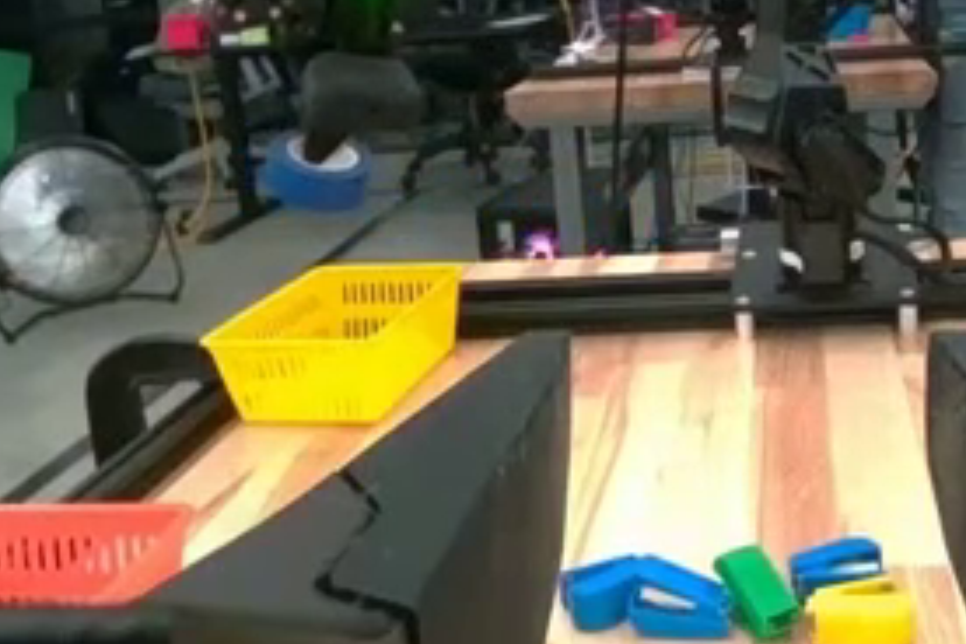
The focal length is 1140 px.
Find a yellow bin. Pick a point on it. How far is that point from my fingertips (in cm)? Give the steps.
Where the fingertips would meet: at (756, 377), depth ~ 11.0 cm
Yellow bin: at (351, 365), depth ~ 65.8 cm
Forward = object depth - fingertip depth = 65.8 - 11.0 = 54.8 cm
Right of the fingertips ~ -18.4 cm
Down from the fingertips ~ 8.9 cm
Straight-line distance = sqrt(forward**2 + right**2 + down**2) = sqrt(54.8**2 + (-18.4)**2 + 8.9**2) = 58.5 cm
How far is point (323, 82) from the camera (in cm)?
61.9
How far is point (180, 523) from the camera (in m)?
0.443
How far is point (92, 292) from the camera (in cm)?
353.4
